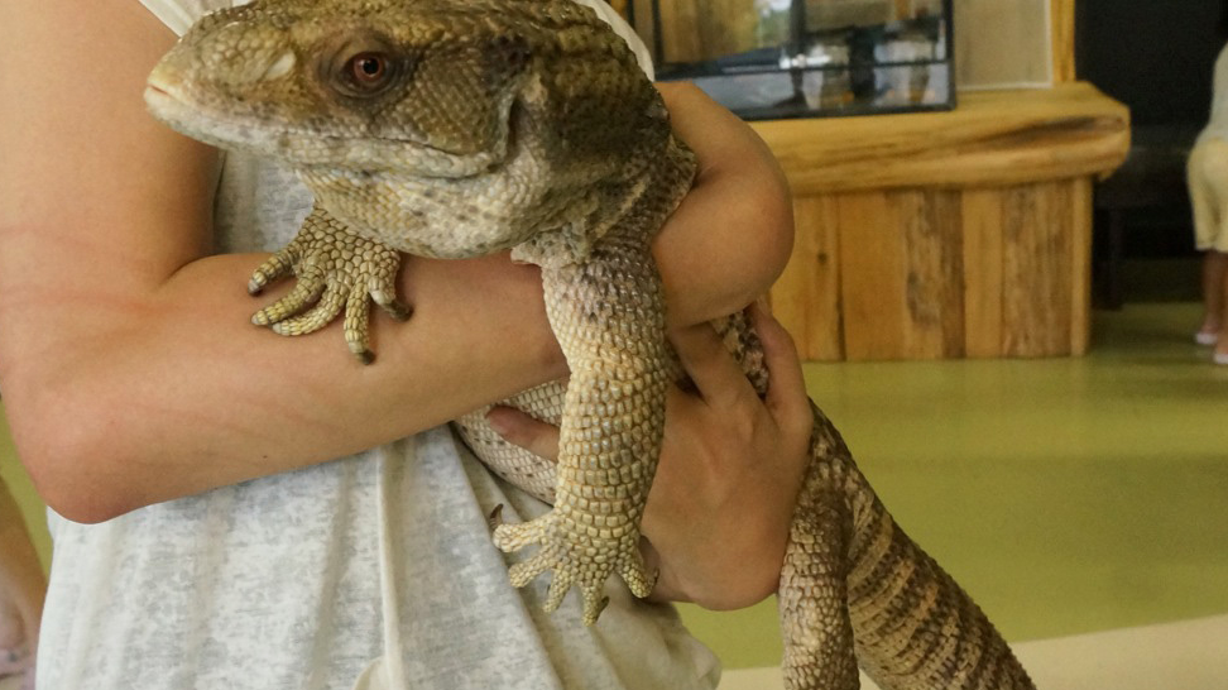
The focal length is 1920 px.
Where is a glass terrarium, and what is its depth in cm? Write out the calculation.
Position in the image: (804, 28)
Edge pixels: (629, 22), (950, 32)
Apparent size = √((950 − 629)² + (32 − 22)²) = 321 px
Actual size ≈ 72.9 cm
Depth = focal length × actual size / apparent size = 1920 × 72.9 / 321 = 436.0 cm
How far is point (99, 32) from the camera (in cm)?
100.4
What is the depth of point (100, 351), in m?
0.996
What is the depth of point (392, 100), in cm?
91.3
